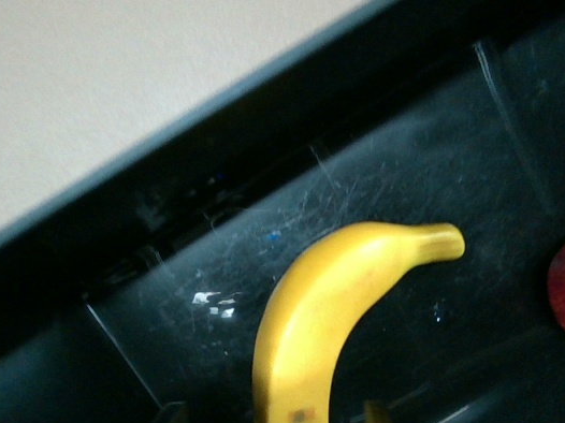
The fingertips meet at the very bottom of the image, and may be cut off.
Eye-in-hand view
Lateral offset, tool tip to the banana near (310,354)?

right by 0.5in

